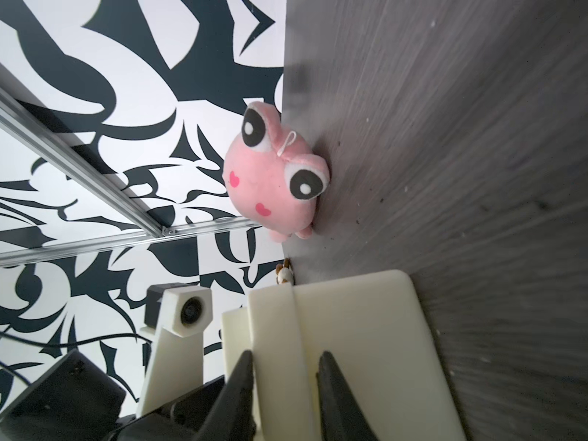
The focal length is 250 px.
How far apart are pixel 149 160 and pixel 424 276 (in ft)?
1.970

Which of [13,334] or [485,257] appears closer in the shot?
[485,257]

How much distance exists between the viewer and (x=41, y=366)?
708mm

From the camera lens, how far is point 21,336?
0.714 m

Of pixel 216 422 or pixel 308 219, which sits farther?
pixel 308 219

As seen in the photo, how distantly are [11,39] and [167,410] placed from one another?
0.462 metres

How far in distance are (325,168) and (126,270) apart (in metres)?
0.824

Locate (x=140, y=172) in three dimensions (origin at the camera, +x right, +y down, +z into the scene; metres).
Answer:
(-0.353, -0.103, 0.582)

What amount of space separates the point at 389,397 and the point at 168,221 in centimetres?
84.0

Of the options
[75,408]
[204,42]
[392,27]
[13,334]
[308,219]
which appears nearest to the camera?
[392,27]

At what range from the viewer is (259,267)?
0.860m

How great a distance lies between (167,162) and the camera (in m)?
0.572

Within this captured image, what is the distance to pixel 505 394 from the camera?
71mm

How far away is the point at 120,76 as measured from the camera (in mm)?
385

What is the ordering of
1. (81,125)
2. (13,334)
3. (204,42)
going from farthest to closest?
(13,334)
(81,125)
(204,42)

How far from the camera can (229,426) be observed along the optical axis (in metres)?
0.060

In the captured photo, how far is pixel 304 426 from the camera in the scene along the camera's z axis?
0.268ft

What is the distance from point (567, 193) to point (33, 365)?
1.089 metres

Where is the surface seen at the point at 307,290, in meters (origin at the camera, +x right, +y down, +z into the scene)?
(0.006, 0.027, 0.103)

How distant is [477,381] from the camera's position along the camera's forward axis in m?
0.081

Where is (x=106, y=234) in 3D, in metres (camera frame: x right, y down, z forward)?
(-0.583, 0.041, 0.786)

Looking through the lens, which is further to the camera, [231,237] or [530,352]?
[231,237]

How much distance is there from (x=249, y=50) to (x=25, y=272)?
890mm
